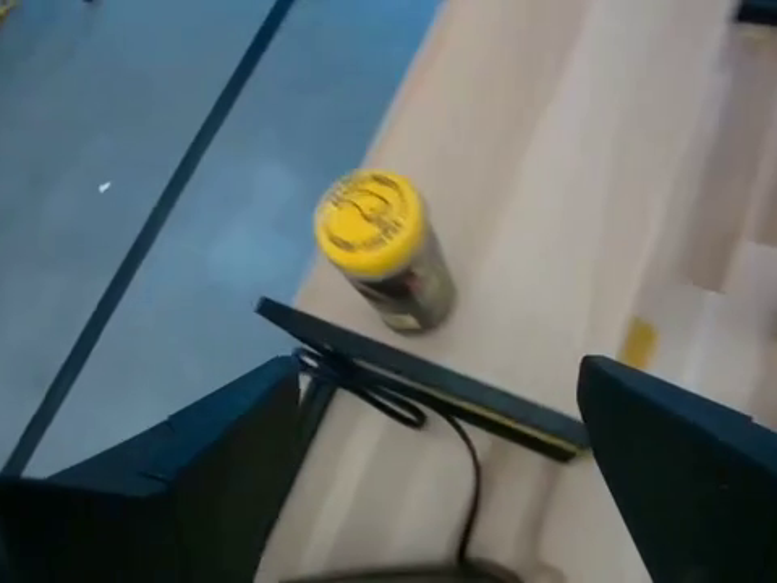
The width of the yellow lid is 4.8 cm.
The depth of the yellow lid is 21.9 cm.
